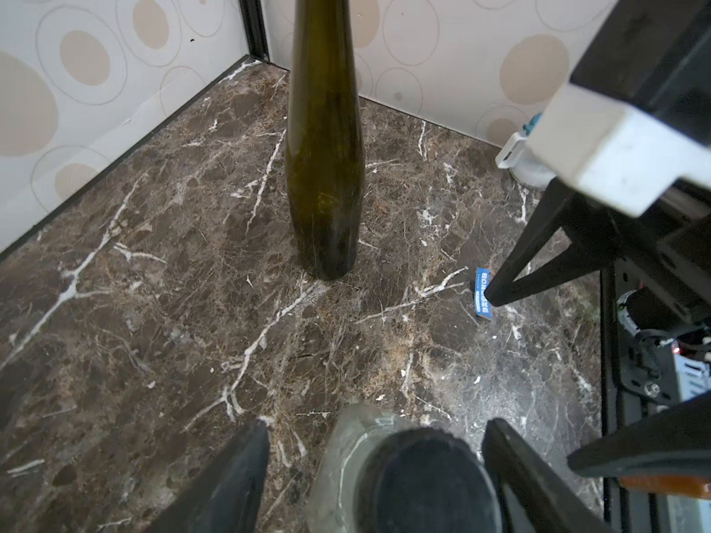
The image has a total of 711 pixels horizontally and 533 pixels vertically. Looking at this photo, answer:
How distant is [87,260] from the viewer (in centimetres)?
38.1

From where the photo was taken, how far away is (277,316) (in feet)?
1.18

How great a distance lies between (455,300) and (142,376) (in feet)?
1.17

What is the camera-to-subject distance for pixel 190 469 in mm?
285

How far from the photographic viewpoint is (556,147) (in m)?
0.08

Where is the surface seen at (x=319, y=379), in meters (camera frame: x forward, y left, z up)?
(0.327, 0.038, -0.114)

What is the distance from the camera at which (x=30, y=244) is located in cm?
38.7

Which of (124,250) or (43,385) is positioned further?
(124,250)

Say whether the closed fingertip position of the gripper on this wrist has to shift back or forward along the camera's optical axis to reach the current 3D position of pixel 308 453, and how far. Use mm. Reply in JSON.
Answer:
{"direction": "forward", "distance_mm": 198}

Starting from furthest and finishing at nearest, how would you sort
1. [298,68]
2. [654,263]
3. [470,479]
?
[298,68]
[654,263]
[470,479]

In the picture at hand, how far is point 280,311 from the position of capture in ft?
1.19

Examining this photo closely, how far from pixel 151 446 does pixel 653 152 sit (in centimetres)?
39.1

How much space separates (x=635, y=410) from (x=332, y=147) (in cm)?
42.7

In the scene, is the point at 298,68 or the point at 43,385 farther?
the point at 43,385

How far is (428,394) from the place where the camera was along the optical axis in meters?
0.32

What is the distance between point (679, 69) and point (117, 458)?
1.370ft

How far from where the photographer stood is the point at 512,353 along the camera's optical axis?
1.149 ft

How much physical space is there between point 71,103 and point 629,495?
0.79 m

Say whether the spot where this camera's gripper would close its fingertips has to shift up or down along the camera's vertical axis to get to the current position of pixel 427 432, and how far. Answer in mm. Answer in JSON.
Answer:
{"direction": "up", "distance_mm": 17}

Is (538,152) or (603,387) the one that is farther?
(603,387)

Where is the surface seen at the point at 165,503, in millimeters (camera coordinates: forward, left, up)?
(273, 165, -194)

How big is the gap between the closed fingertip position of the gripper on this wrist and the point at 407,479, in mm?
38

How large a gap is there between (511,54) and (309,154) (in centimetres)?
46.3

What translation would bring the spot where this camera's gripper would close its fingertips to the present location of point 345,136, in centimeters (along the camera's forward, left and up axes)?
(13.4, 1.4, 14.3)

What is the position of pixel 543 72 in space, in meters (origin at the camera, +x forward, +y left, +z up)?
(0.483, -0.319, 0.307)

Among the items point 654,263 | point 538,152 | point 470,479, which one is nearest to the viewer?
point 470,479

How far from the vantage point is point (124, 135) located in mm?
488
